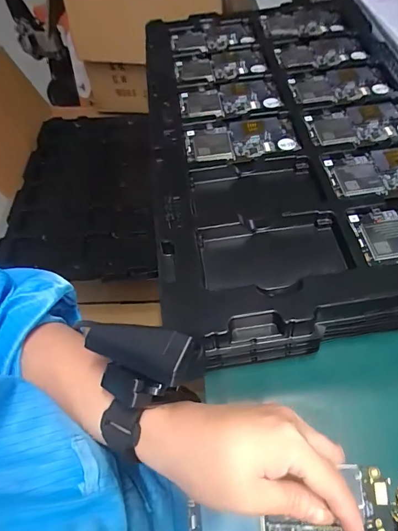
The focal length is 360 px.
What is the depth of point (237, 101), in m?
0.448
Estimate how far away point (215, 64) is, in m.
0.498
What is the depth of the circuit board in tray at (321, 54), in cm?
51.0
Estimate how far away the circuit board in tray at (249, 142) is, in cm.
41.1
